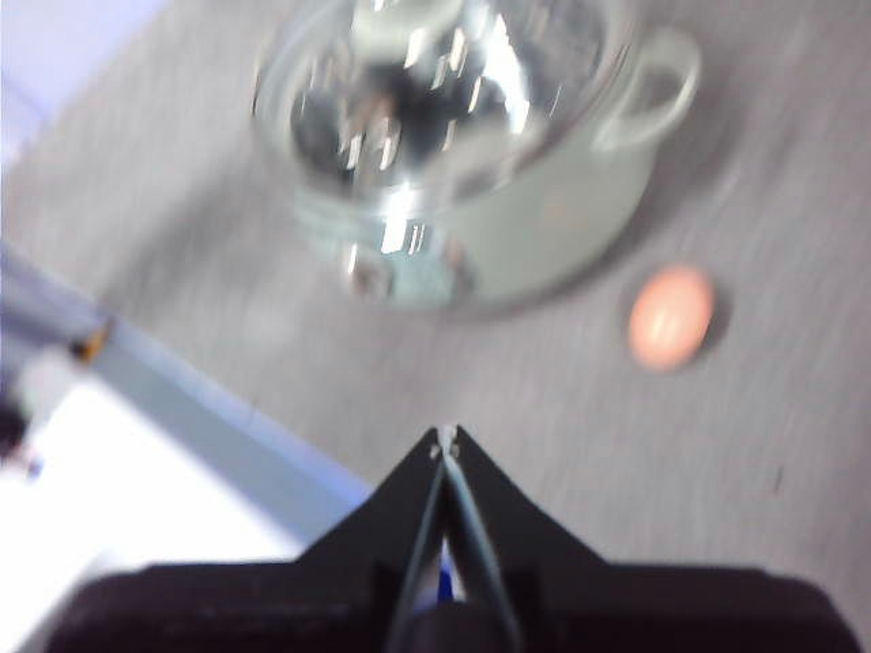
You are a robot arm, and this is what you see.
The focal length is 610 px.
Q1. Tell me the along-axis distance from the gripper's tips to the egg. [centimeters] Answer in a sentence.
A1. It's 21.1 centimetres.

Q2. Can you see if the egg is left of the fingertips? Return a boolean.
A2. false

